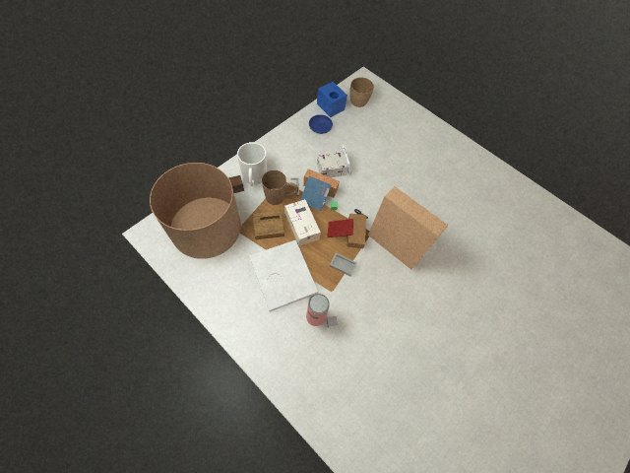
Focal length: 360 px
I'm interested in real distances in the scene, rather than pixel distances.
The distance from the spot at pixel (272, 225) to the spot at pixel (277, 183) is 15 cm.
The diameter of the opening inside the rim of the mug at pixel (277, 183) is 7 cm.
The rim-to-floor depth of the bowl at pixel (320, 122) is 2 cm.
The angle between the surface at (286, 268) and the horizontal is 0 deg.
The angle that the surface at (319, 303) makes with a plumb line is 90 deg.
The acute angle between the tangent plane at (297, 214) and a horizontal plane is 0 deg.
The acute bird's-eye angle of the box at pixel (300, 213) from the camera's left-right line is 68 deg.
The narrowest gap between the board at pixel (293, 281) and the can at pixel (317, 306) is 3 cm.
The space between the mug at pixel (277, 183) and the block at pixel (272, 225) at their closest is 3 cm.
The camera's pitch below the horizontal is 63 deg.
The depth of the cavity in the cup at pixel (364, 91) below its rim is 7 cm.
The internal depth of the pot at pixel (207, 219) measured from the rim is 18 cm.
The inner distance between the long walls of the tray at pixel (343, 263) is 3 cm.
